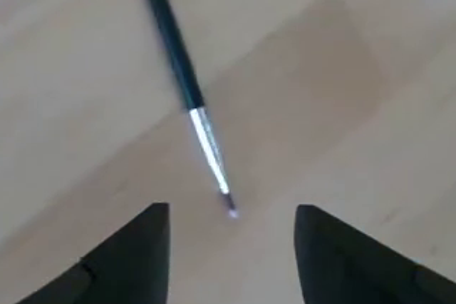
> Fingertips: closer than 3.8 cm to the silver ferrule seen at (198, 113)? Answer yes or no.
No.
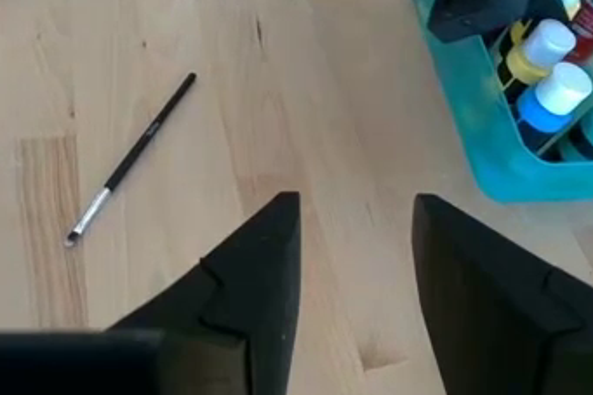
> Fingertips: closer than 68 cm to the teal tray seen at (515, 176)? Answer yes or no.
Yes.
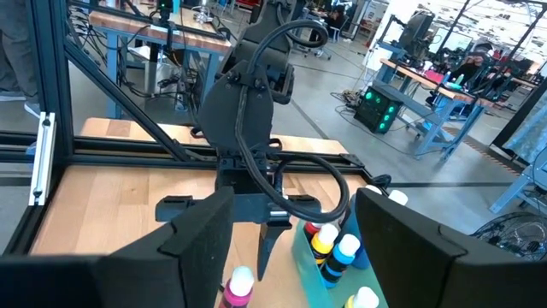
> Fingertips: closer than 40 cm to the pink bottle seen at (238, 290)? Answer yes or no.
Yes.
